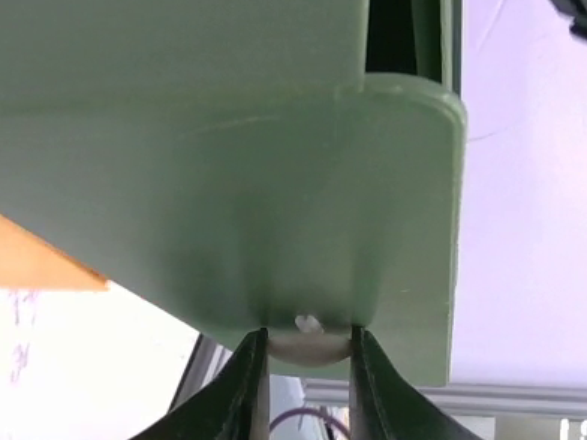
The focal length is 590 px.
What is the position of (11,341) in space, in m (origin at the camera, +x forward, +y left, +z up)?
(0.300, 0.144, -0.063)

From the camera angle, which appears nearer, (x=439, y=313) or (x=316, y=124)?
(x=316, y=124)

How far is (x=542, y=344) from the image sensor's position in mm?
713

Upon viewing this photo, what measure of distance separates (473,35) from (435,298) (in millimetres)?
450

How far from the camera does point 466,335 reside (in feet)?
2.398

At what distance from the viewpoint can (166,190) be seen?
71mm

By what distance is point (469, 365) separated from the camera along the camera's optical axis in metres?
0.767

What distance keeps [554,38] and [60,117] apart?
0.514 meters

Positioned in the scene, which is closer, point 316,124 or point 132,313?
point 316,124

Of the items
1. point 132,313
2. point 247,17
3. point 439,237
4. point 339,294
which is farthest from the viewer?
point 132,313

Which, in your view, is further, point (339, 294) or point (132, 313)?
point (132, 313)

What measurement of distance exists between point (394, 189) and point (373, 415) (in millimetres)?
42

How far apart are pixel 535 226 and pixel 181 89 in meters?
0.613

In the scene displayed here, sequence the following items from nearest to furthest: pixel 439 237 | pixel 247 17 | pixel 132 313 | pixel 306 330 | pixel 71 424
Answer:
pixel 247 17
pixel 439 237
pixel 306 330
pixel 71 424
pixel 132 313

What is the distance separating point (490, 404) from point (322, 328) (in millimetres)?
717

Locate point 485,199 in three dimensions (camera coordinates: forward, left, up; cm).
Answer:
(60.1, -19.9, 2.0)

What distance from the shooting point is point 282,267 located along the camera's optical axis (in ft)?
0.318

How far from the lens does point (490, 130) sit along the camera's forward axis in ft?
1.821

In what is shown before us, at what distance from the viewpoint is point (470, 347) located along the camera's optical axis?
74.3 centimetres

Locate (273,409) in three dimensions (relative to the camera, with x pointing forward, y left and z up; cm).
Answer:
(70.5, 2.5, -23.3)

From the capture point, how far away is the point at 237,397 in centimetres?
9.7

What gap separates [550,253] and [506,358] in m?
0.184

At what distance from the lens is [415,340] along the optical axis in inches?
5.74
